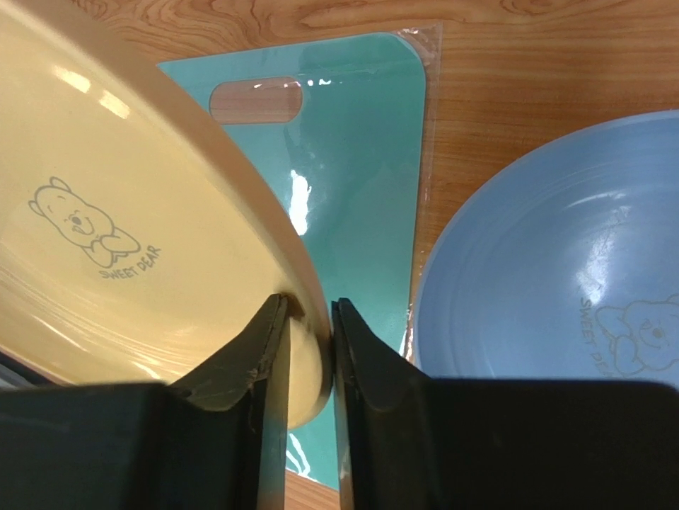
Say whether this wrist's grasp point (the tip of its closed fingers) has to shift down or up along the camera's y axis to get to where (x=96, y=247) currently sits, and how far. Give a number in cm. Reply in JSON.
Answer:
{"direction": "up", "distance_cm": 1.9}

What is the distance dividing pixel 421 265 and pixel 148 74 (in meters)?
0.207

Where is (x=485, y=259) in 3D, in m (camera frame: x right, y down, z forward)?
(0.073, 0.002, 0.233)

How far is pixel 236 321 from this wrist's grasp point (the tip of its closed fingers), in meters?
0.035

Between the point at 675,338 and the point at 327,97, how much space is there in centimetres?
22.5

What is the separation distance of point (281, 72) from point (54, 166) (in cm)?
19.9

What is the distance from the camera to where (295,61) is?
11.87 inches

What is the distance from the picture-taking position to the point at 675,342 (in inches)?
8.21

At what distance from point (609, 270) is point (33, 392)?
0.766ft

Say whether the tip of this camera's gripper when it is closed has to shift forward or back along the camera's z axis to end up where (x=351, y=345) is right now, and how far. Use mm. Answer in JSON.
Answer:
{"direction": "back", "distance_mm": 50}

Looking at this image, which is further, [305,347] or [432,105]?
[432,105]

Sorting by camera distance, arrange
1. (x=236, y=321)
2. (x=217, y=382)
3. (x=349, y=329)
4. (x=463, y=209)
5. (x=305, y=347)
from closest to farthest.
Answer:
(x=217, y=382) → (x=349, y=329) → (x=305, y=347) → (x=236, y=321) → (x=463, y=209)

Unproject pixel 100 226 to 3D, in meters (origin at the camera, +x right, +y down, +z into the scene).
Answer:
(-0.084, -0.010, 0.155)

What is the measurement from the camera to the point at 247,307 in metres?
0.159

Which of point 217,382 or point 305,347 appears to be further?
point 305,347

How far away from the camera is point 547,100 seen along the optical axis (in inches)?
9.29

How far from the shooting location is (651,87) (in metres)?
0.216

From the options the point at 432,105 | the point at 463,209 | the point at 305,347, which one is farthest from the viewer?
the point at 432,105

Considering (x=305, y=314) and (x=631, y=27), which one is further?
(x=631, y=27)

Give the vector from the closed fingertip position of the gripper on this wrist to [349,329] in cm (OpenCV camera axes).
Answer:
(1.2, 0.1, -3.9)

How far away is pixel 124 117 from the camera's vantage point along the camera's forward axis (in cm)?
11.5

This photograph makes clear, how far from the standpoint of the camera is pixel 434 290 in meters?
0.233

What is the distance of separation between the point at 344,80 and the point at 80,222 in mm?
188

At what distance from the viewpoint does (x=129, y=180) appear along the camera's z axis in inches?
5.24

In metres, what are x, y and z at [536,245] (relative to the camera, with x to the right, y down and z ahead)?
(0.095, -0.005, 0.225)

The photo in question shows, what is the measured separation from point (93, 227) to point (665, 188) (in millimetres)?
231

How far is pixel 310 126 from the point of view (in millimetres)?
301
